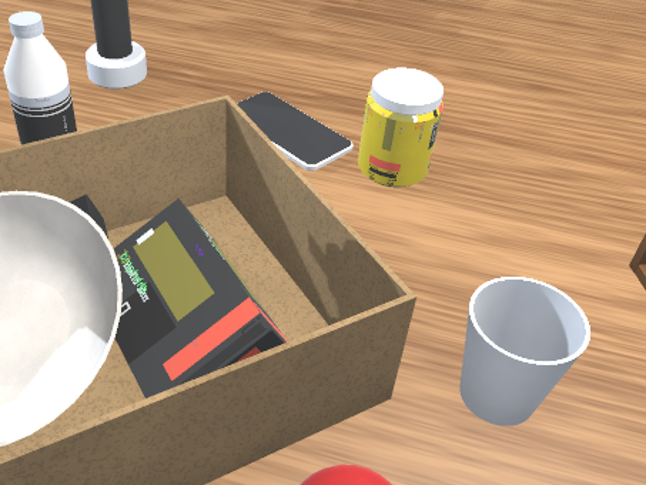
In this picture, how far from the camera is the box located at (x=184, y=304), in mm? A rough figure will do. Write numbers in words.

five hundred thirty-two millimetres

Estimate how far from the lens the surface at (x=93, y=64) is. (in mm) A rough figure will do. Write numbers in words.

nine hundred millimetres

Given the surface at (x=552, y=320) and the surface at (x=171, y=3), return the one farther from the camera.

the surface at (x=171, y=3)

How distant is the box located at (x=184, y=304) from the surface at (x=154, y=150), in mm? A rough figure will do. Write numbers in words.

two hundred twelve millimetres

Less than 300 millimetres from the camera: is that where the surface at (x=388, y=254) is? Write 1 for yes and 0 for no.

0

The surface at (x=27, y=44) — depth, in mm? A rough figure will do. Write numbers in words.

six hundred eighty-five millimetres

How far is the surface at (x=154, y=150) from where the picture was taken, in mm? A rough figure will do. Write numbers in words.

six hundred eighty-seven millimetres

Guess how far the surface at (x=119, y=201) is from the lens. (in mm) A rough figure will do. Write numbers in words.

seven hundred one millimetres

